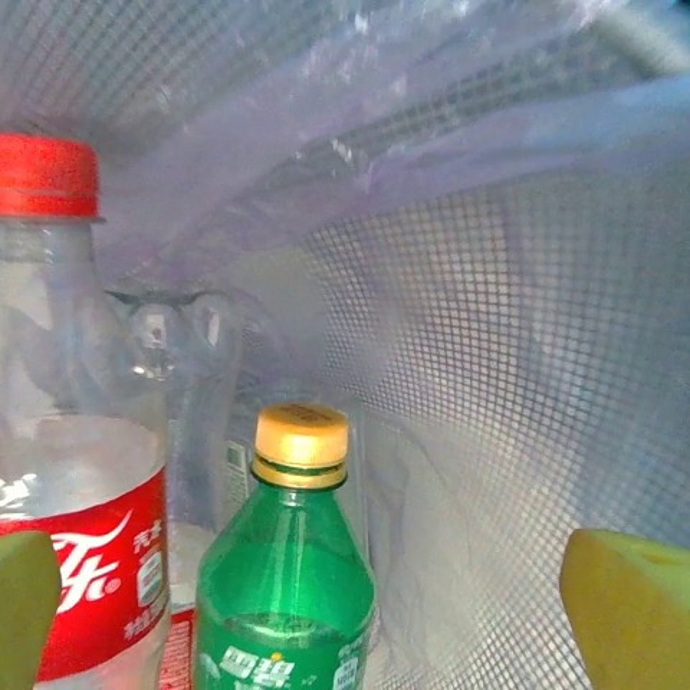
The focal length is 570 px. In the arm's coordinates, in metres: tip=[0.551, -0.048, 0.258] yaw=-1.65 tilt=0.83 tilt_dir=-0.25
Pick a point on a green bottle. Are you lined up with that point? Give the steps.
Green bottle: pixel (283, 597)
Going straight down, the gripper lands at: (261, 561)
Error right in the image ≈ 0.007 m
Error up in the image ≈ -0.009 m
Image right, in the arm's axes = (cos(yaw), sin(yaw)) = (cos(-1.65), sin(-1.65)) = (-0.079, -0.997)
Image up, in the arm's axes = (-sin(yaw), cos(yaw)) = (0.997, -0.079)
Move = error right × image right + error up × image up = 0.007 × (-0.079, -0.997) + (-0.009) × (0.997, -0.079) = (-0.010, -0.006) m
New position = tip + move = (0.551, -0.048) + (-0.010, -0.006) = (0.541, -0.054) m
Distance to move = √((-0.010)² + (-0.006)²) = 0.012 m
Lined up (within 0.02 m)? 0.012 < 0.02, so yes
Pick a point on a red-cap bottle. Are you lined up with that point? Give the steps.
Red-cap bottle: pixel (40, 475)
Going straight down, the gripper lands at: (261, 561)
Error right in the image ≈ -0.056 m
Error up in the image ≈ 0.020 m
Image right, in the arm's axes = (cos(yaw), sin(yaw)) = (cos(-1.65), sin(-1.65)) = (-0.079, -0.997)
Image up, in the arm's axes = (-sin(yaw), cos(yaw)) = (0.997, -0.079)
Move = error right × image right + error up × image up = -0.056 × (-0.079, -0.997) + 0.020 × (0.997, -0.079) = (0.024, 0.054) m
New position = tip + move = (0.551, -0.048) + (0.024, 0.054) = (0.575, 0.006) m
Distance to move = √(0.024² + 0.054²) = 0.059 m
Lined up (within 0.02 m)? 0.059 ≥ 0.02, so no
